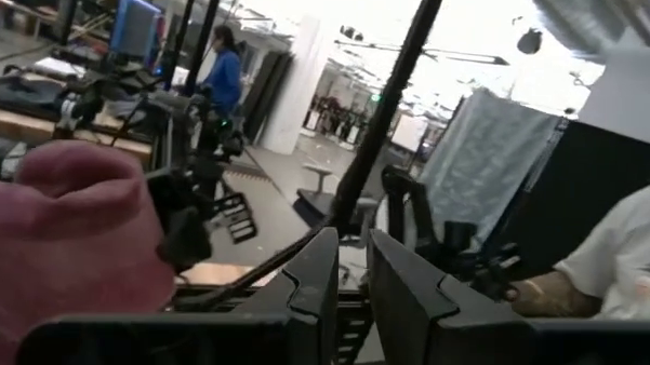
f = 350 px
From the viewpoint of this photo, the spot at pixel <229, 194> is 42.6 cm away.
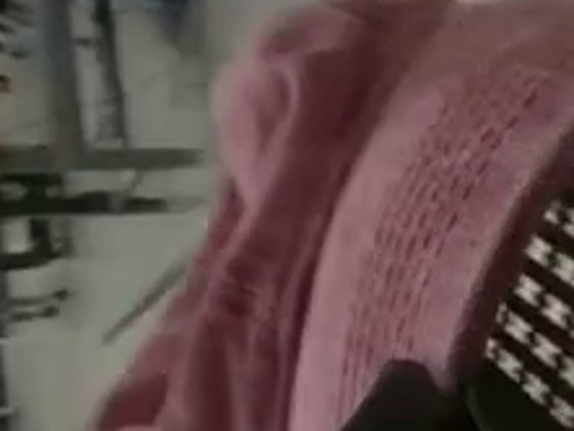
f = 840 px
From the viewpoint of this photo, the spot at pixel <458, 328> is 10.0 cm away.
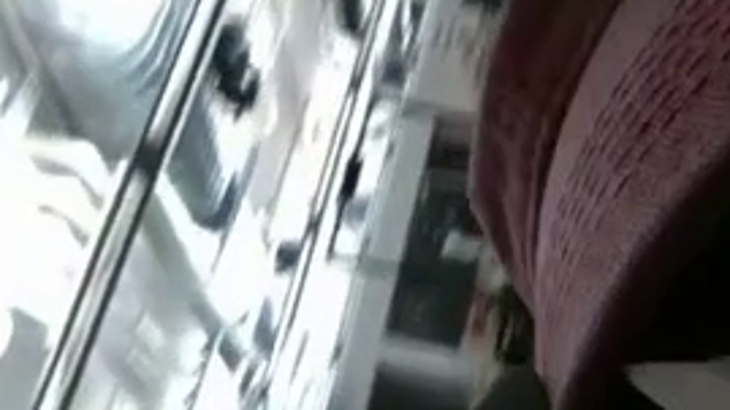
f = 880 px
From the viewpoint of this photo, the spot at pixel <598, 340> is 8.8 cm away.
